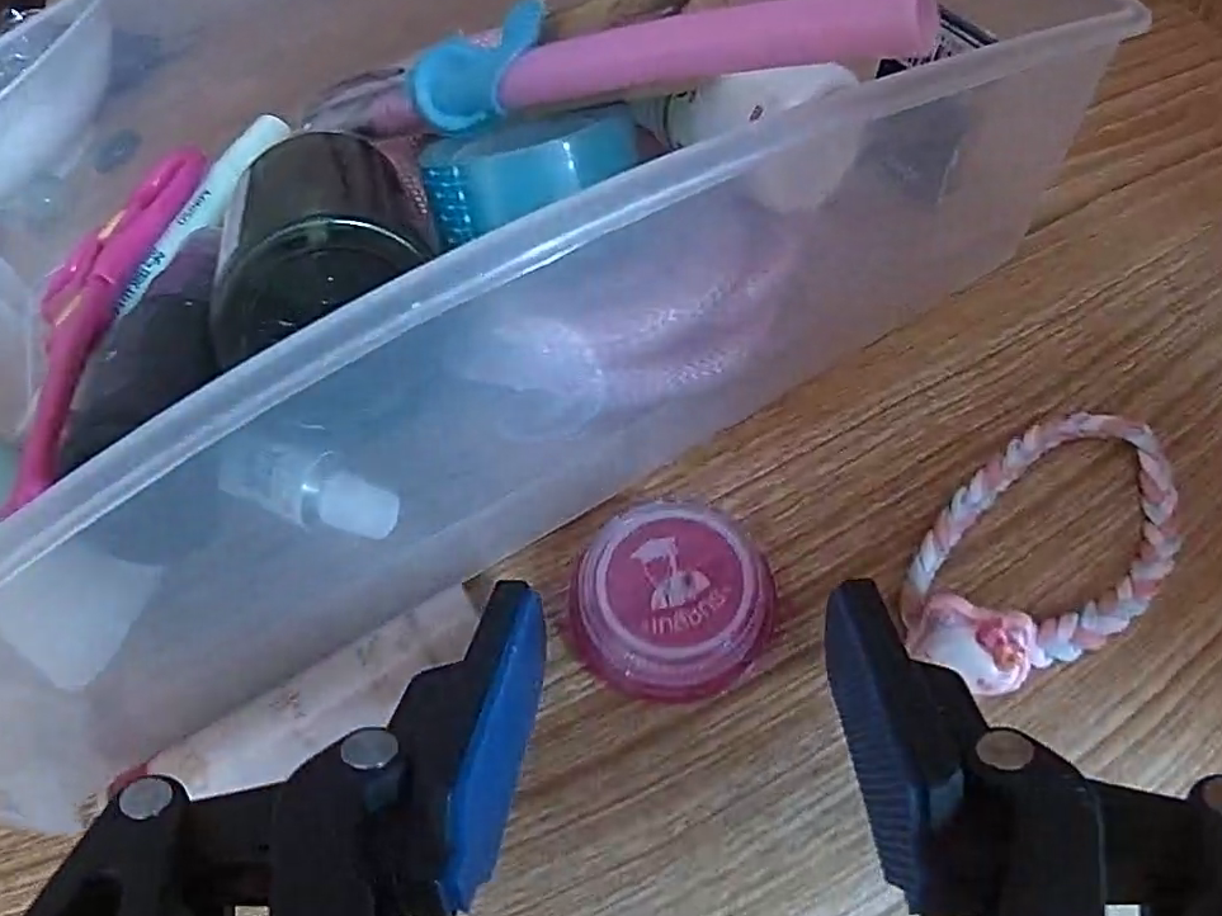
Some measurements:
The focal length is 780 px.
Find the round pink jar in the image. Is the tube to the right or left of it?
left
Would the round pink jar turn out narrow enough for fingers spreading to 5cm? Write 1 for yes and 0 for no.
1
